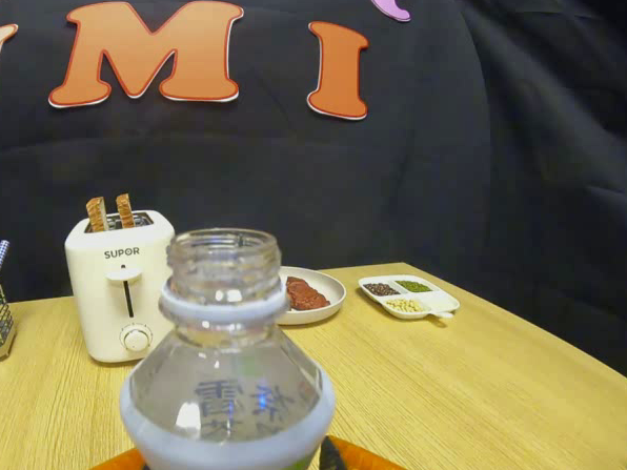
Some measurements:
### Give the pixel coordinates of the wooden table.
(490, 404)

### distance camera the surface at (440, 99)
Use centimeters. Reply in plain English.
The surface at (440, 99) sits about 90.6 cm away.

